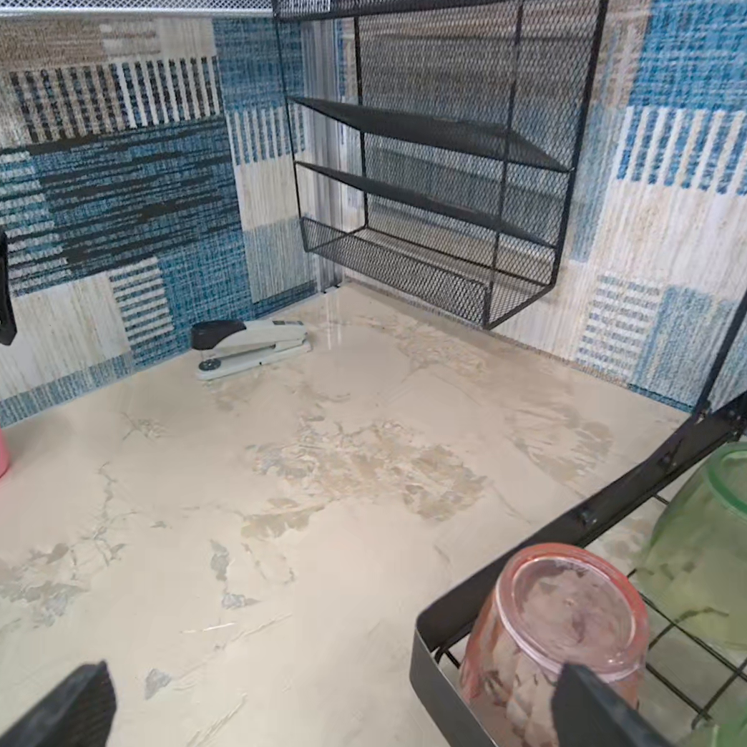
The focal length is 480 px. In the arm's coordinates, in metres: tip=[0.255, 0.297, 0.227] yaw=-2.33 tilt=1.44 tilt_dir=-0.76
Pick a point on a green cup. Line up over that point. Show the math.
Green cup: pixel (744, 542)
Going straight down, the gripper lands: below the picture
Error right in the picture ≈ 0.216 m
Error up in the picture ≈ 0.134 m
Picture right, in the arm's axes = (cos(yaw), sin(yaw)) = (cos(-2.33), sin(-2.33)) = (-0.688, -0.725)
Picture up, in the arm's axes = (-sin(yaw), cos(yaw)) = (0.725, -0.688)
Move = error right * picture right + error up * picture up = 0.216 * (-0.688, -0.725) + 0.134 * (0.725, -0.688) = (-0.051, -0.249) m
Target = tip + move = (0.255, 0.297) + (-0.051, -0.249) = (0.204, 0.048) m
Length of the move = sqrt((-0.051)^2 + (-0.249)^2) = 0.254 m
Lined up before moving (within 0.02 m)? 0.254 >= 0.02, so no
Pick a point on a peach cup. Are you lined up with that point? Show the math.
Peach cup: pixel (557, 631)
Going straight down, the gripper lands: below the picture
Error right in the picture ≈ 0.092 m
Error up in the picture ≈ 0.078 m
Picture right, in the arm's axes = (cos(yaw), sin(yaw)) = (cos(-2.33), sin(-2.33)) = (-0.688, -0.725)
Picture up, in the arm's axes = (-sin(yaw), cos(yaw)) = (0.725, -0.688)
Move = error right * picture right + error up * picture up = 0.092 * (-0.688, -0.725) + 0.078 * (0.725, -0.688) = (-0.007, -0.120) m
Target = tip + move = (0.255, 0.297) + (-0.007, -0.120) = (0.248, 0.177) m
Length of the move = sqrt((-0.007)^2 + (-0.120)^2) = 0.120 m
Lined up (within 0.02 m)? 0.120 >= 0.02, so no
